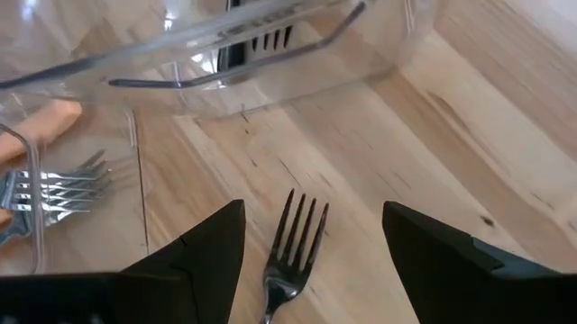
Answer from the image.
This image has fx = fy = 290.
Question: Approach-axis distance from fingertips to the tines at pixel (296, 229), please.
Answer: 4.5 centimeters or so.

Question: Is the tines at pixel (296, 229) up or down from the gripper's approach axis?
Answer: It's down in the gripper's frame.

